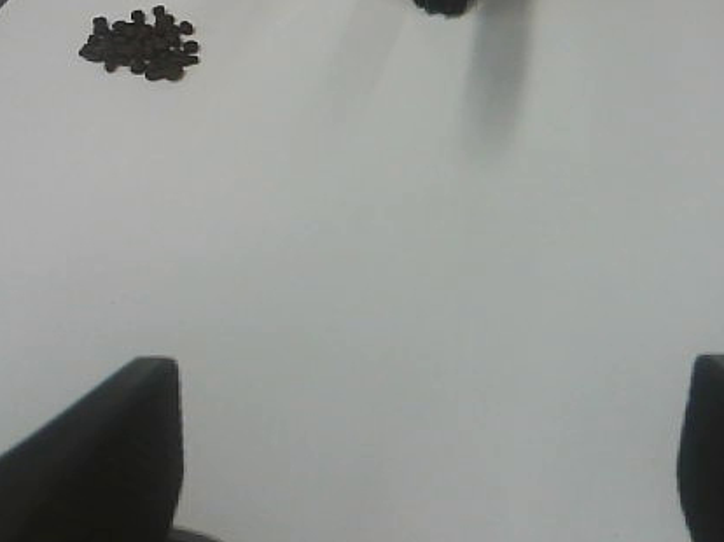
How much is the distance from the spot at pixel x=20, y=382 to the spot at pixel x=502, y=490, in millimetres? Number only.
214

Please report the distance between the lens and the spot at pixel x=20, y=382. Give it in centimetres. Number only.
40.5

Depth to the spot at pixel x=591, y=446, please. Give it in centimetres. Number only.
36.3

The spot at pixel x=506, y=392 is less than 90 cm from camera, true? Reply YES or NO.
YES.

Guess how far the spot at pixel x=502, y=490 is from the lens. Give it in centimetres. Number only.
35.6

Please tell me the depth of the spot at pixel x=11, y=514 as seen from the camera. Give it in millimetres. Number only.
83

